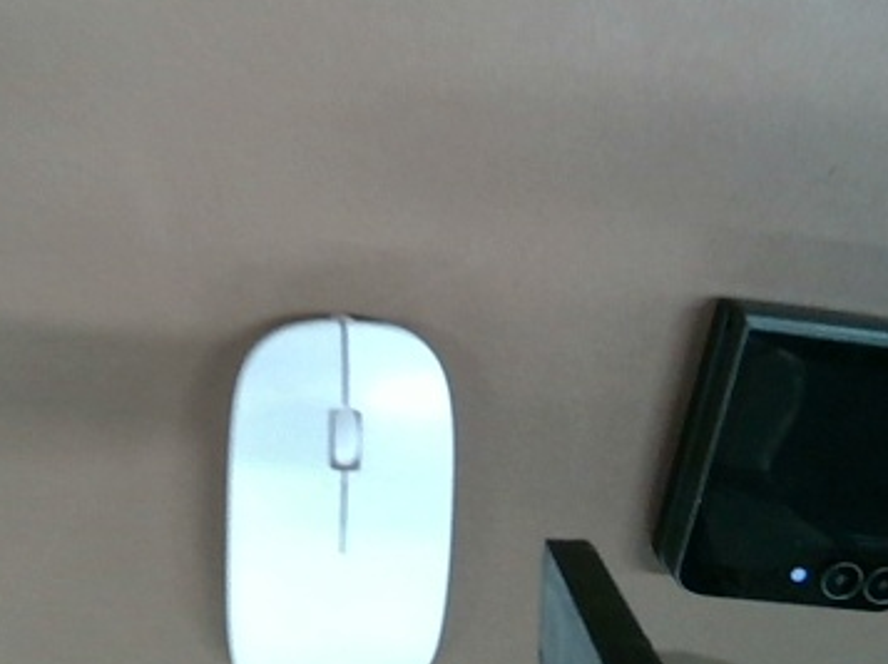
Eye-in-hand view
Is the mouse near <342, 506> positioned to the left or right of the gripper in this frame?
right
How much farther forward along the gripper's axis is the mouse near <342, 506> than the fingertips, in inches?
3.0
